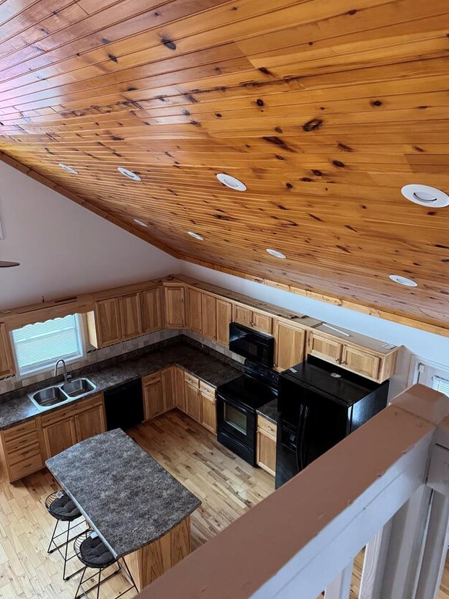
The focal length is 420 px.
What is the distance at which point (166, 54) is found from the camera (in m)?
1.32

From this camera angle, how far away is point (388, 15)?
0.87 meters

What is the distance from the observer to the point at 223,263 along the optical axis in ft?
18.2

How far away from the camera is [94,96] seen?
188 centimetres

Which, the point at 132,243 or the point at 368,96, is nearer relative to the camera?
the point at 368,96

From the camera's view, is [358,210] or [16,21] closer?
[16,21]

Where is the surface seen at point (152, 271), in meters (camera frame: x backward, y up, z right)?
(-6.44, 0.43, -1.11)

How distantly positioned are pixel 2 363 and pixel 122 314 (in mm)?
1613

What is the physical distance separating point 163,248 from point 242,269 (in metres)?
1.61

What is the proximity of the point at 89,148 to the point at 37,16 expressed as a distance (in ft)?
4.90

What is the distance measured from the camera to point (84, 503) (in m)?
3.63

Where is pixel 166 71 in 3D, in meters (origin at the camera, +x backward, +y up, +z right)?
(-1.42, 0.78, -0.20)

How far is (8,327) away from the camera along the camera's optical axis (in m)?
4.86

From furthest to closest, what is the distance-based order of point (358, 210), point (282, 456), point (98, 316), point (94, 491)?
point (98, 316) → point (282, 456) → point (94, 491) → point (358, 210)

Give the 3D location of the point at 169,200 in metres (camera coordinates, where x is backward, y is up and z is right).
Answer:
(-3.40, 0.80, -0.45)

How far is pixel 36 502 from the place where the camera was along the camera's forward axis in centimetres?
477

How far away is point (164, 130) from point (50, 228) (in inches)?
152

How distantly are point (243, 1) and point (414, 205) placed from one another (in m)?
1.04

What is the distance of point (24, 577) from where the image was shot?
3.95 meters

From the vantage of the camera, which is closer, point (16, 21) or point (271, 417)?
point (16, 21)

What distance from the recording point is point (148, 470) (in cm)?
406

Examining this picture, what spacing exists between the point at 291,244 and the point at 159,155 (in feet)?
3.86

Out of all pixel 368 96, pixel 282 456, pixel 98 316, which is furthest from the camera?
pixel 98 316
